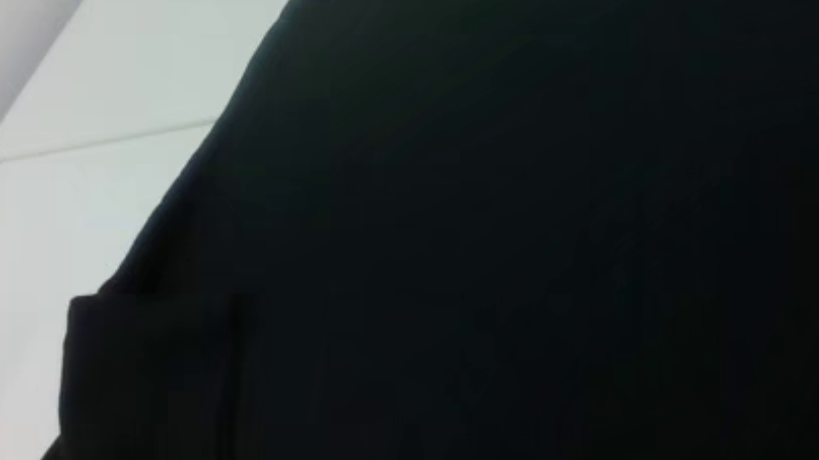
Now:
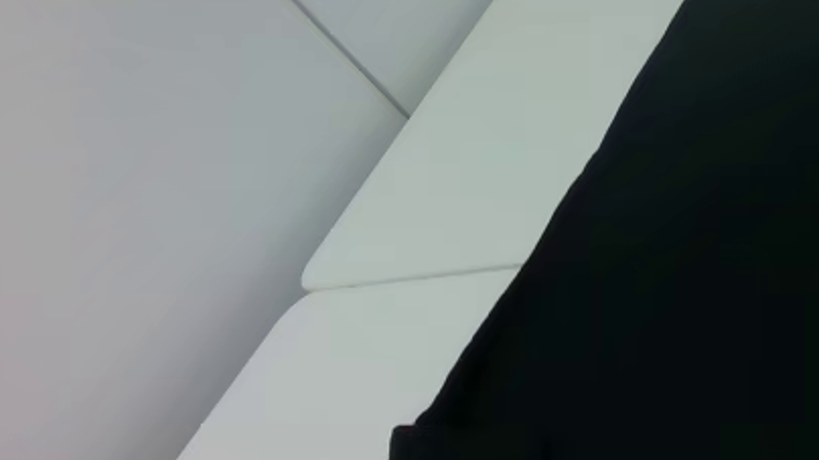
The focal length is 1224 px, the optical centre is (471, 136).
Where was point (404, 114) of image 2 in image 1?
out of view
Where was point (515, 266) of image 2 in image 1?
[210, 121]
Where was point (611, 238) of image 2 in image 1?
[305, 87]
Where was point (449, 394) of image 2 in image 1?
[135, 260]
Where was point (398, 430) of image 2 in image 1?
[76, 301]
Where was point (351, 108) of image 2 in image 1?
out of view
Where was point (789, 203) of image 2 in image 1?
[477, 42]
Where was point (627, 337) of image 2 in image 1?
[318, 189]
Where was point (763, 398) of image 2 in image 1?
[445, 241]
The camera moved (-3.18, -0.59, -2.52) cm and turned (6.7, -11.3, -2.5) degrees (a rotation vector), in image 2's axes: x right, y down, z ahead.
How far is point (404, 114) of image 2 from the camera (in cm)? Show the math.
In image 1: out of view, so can't triangulate
Depth by eye ≈ 95.7 cm
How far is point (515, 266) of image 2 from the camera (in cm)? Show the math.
In image 1: (210, 121)
Lens distortion: small
Corrected for the turn = (210, 121) rotated by (-6.7, 11.3, 2.5) degrees = (453, 258)
Parallax in x = 453 - 515 = -62 px
Pixels from centre = 453 - 471 = -18 px
Depth = (focal length * move right - pixels from centre * move ahead) / parallax = (1224 * (-3.18) - (-18) * (-2.52)) / (-62) = (-3892.32 - 45.36) / (-62) = -3937.68 / (-62) = 63.5 cm
